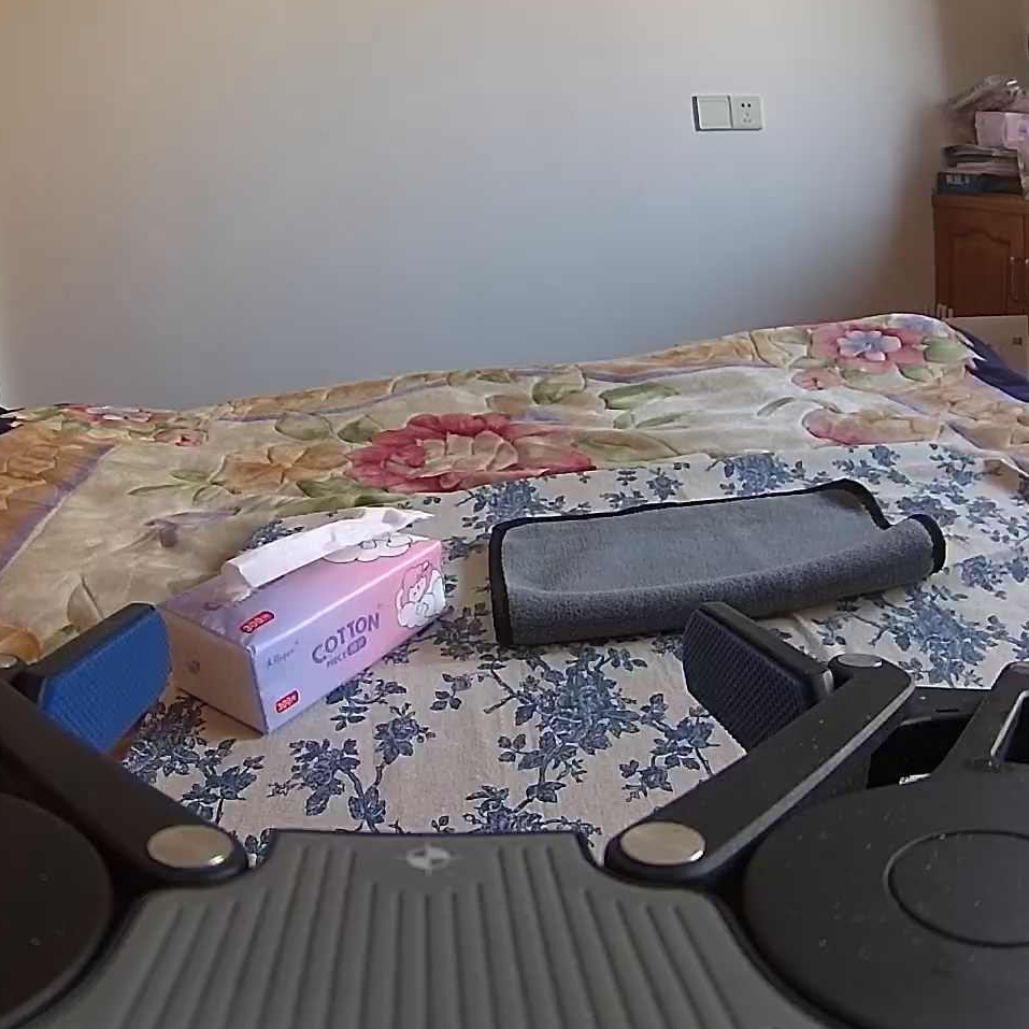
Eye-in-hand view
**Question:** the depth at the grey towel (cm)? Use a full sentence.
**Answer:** The estimated depth of the grey towel from the camera is 52.1 cm.

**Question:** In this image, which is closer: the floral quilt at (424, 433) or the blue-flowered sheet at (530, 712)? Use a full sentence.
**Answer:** In the comparison between the floral quilt and the blue-flowered sheet, the closer to the camera is the blue-flowered sheet.

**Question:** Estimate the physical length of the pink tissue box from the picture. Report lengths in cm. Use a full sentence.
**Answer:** A ruler laid along the pink tissue box would read about 17.1 cm.

